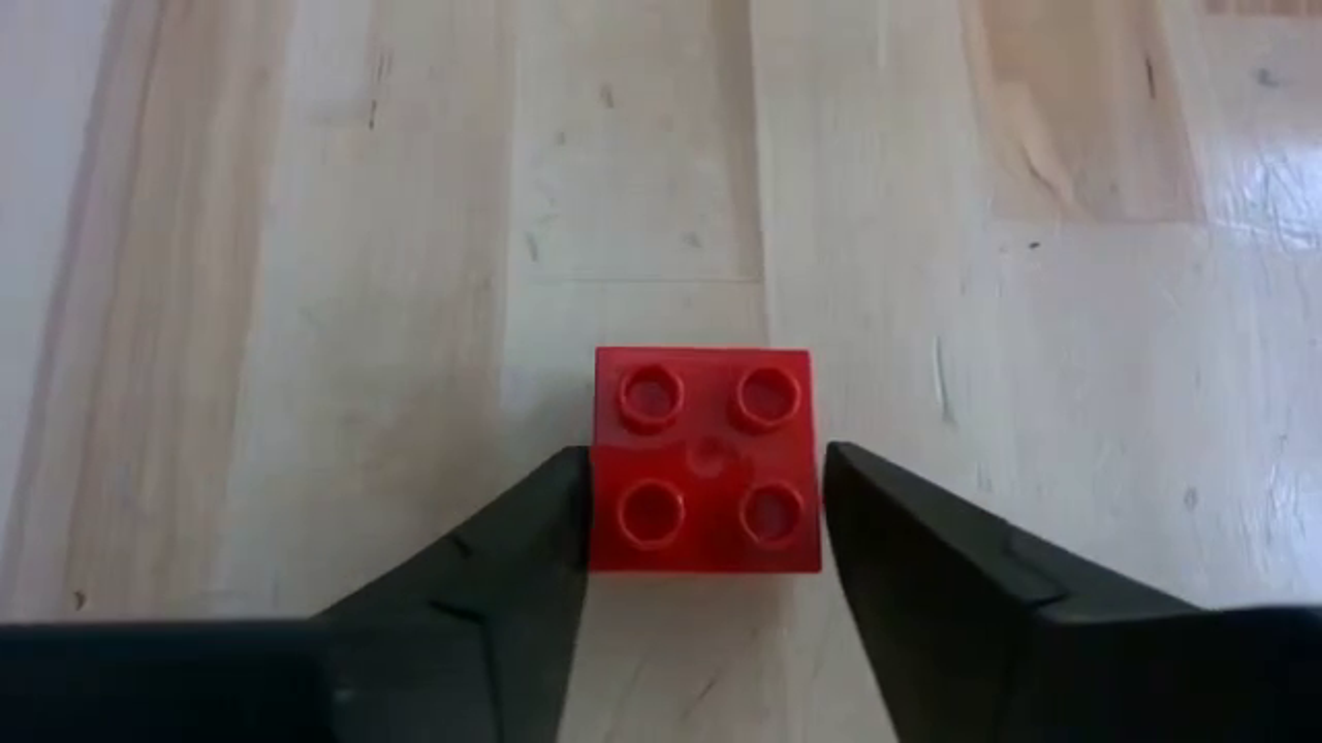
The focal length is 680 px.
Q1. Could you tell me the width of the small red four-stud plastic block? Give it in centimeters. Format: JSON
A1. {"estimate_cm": 3.0}

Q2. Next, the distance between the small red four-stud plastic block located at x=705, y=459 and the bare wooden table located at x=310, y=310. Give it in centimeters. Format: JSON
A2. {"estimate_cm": 7.1}

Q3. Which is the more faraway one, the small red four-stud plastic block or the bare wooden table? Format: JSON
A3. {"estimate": "bare wooden table"}

